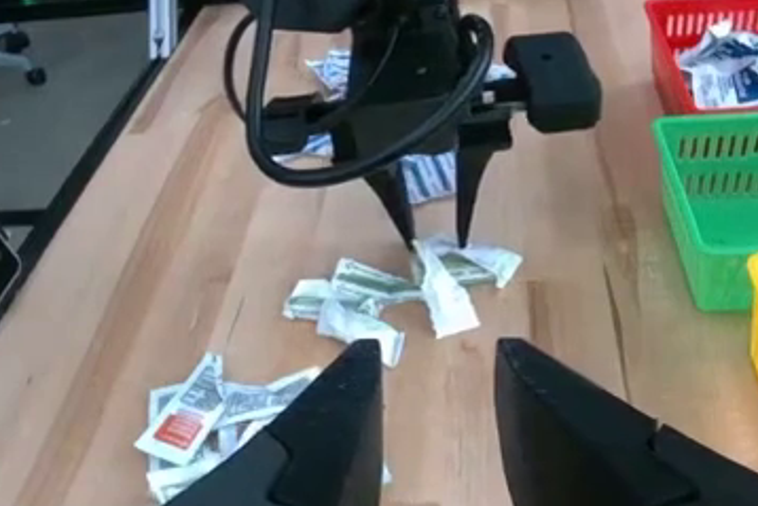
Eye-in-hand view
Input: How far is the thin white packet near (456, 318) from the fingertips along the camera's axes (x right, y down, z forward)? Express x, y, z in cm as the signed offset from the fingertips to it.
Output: (2.7, 1.4, 26.9)
